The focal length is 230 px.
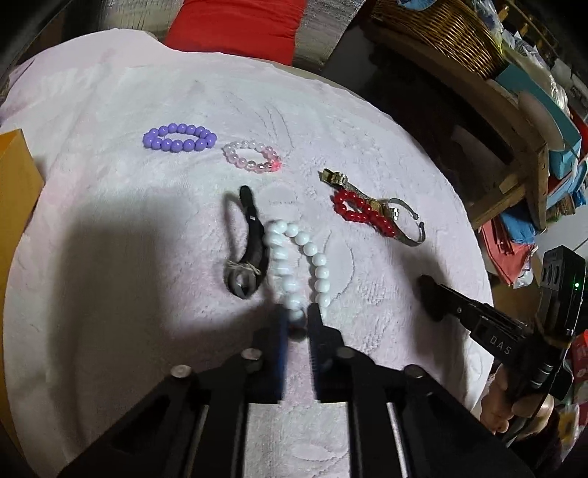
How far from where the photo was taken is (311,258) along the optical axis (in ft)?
0.504

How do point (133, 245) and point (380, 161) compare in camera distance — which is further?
point (380, 161)

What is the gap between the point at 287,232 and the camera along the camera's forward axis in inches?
6.01

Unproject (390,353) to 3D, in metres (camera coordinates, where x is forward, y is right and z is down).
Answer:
(0.144, 0.072, 0.074)

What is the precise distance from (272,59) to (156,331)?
2.353ft

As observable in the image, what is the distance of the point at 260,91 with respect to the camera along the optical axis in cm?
25.6

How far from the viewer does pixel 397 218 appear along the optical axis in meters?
0.227

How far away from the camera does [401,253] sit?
0.663ft

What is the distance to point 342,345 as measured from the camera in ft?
0.288

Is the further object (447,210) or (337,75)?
(337,75)

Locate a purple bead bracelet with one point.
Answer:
(180, 138)

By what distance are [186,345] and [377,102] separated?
43.24 inches

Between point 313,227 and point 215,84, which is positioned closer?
point 313,227

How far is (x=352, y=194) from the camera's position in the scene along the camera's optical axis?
19.8 cm

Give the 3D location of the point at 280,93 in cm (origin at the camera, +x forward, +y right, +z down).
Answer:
(27.2, -1.9, -23.3)

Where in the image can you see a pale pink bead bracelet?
(254, 156)

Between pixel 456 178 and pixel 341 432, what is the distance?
2.646 feet

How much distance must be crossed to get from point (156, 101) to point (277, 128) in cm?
14.7

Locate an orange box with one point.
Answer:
[14,191]

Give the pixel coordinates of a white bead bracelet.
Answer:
[312, 253]

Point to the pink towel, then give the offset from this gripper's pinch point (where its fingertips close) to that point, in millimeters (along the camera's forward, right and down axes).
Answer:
(110, 220), offset (-24, -115, -55)

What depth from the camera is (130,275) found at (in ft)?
0.333

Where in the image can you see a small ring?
[250, 235]
